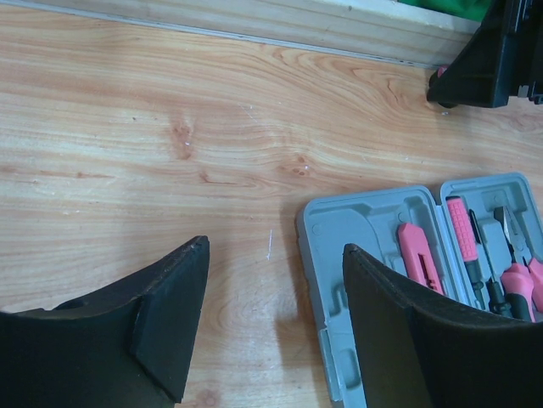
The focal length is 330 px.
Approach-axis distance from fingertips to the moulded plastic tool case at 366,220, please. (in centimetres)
Close to 8.2 centimetres.
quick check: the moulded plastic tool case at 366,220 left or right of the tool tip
Right, I think.
